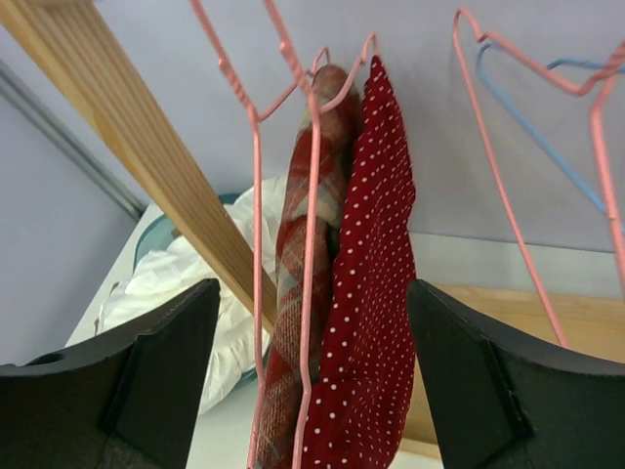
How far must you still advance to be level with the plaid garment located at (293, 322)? Approx. 1.3 inches
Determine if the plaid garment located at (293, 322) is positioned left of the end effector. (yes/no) Yes
